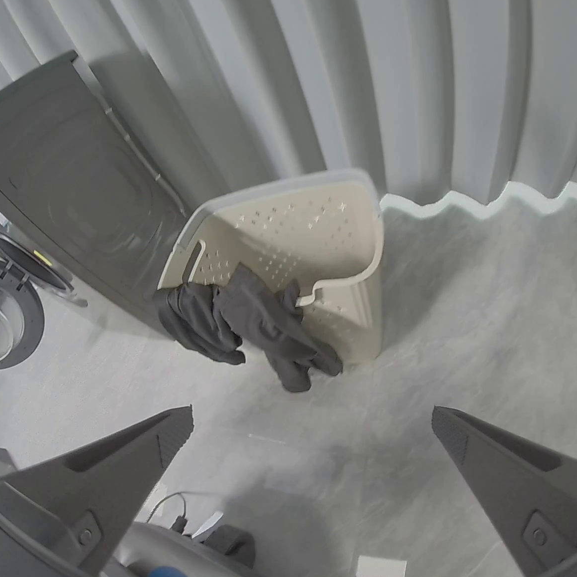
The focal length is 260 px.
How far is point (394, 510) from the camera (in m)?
0.382
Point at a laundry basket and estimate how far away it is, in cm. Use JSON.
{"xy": [314, 230], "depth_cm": 55.9}
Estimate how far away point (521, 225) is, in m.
0.641
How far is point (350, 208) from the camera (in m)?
0.495
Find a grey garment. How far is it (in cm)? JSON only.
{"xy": [261, 318], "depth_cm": 33.7}
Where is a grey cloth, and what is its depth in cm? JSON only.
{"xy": [194, 312], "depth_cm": 36.2}
